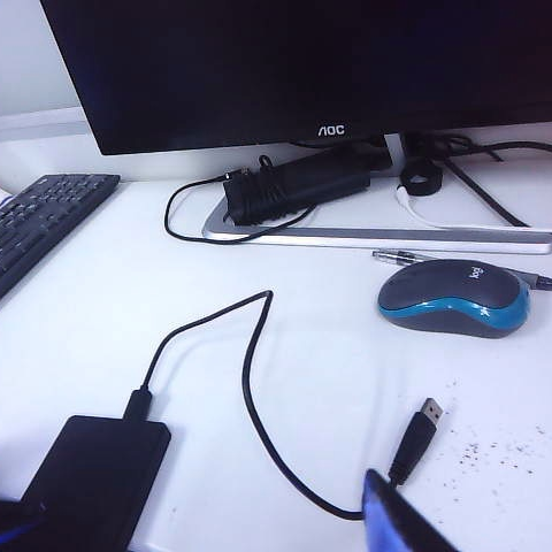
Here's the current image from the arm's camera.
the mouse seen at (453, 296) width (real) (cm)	5
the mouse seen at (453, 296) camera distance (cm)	35
